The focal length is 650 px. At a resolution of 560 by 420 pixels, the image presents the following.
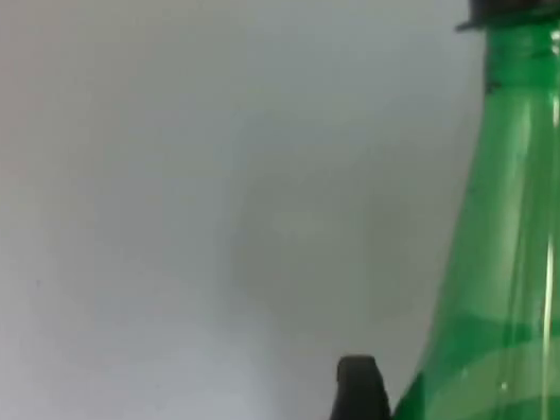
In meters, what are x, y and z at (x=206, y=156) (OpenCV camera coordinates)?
(-0.015, -0.011, 0.132)

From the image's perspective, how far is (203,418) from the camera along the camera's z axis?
14.2 centimetres

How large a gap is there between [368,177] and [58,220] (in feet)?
0.21

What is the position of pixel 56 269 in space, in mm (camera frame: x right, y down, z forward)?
(-45, 12, 131)

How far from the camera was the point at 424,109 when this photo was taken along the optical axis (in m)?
0.14

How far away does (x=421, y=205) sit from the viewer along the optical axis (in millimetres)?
138

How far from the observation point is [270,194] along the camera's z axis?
0.14 metres

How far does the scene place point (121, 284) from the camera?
0.13 meters

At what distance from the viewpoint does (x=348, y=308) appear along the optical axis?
0.14 meters

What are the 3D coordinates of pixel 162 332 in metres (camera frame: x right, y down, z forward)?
(-0.025, 0.026, 0.137)

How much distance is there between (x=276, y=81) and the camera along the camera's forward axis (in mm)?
131

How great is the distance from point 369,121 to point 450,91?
1.8 cm

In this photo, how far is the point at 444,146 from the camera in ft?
0.45

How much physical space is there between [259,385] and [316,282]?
0.086 feet

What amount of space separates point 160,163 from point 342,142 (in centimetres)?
3.7

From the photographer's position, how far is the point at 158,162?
13.1cm
